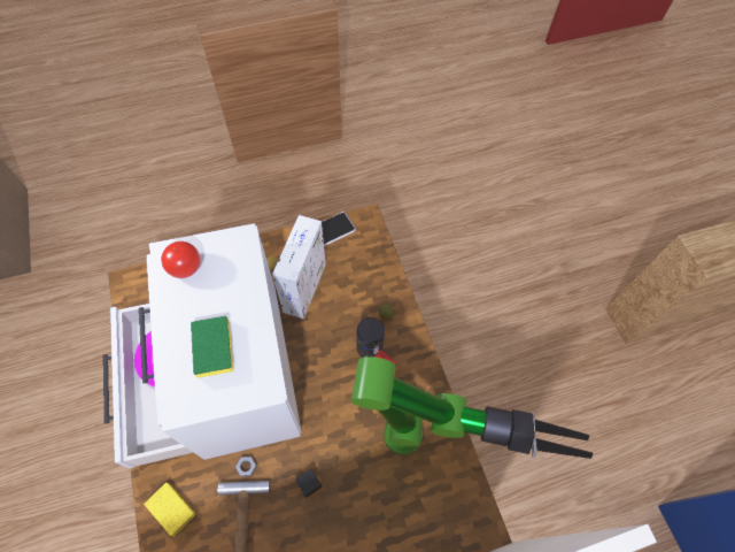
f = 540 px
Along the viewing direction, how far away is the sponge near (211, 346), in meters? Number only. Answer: 1.0
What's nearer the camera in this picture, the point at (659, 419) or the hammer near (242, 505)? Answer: hammer near (242, 505)
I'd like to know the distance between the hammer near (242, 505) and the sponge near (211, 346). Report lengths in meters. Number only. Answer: 0.4
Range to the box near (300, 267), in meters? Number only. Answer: 1.2
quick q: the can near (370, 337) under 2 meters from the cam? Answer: yes
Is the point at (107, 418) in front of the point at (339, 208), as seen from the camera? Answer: yes
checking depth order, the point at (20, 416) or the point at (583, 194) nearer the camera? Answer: point at (20, 416)
